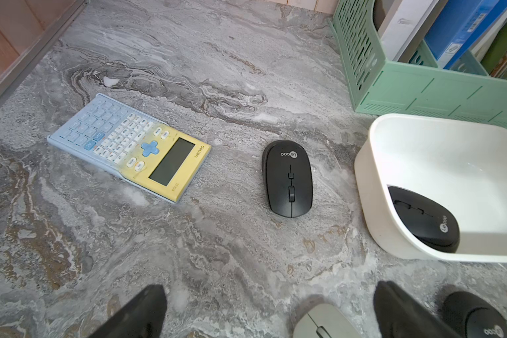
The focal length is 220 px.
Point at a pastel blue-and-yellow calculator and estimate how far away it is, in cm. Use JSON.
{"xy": [110, 135], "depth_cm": 25.8}
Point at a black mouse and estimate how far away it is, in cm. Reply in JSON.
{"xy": [285, 158], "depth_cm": 26.5}
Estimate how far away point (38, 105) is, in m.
0.28
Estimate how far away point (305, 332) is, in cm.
19.4
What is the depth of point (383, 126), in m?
0.28
